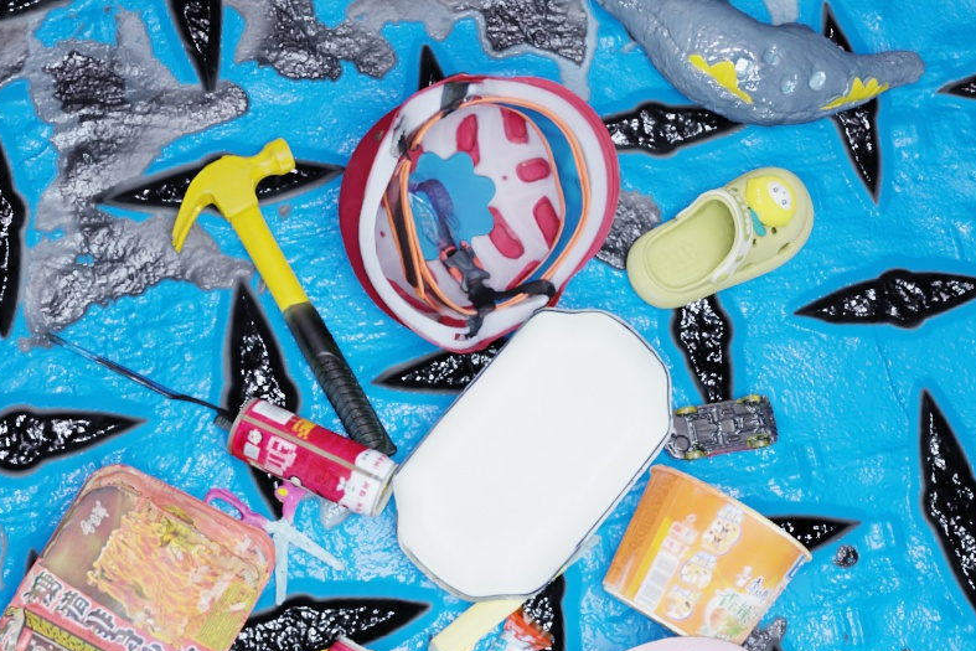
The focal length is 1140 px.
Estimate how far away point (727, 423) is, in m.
0.997
